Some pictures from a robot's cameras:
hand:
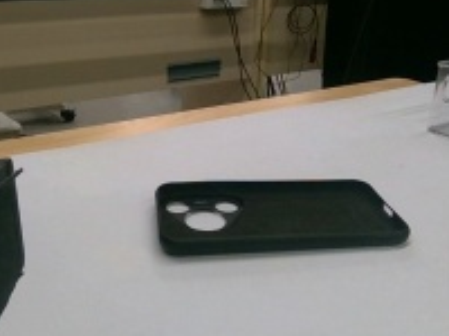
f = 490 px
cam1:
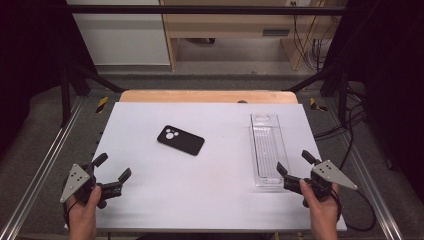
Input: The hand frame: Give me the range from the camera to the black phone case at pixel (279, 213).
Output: Around 14.0 inches.
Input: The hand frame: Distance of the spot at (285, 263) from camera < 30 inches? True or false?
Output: True.
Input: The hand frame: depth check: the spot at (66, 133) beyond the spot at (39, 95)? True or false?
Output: False.
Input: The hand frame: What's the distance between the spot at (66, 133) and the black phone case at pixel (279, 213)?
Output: Around 11.3 inches.
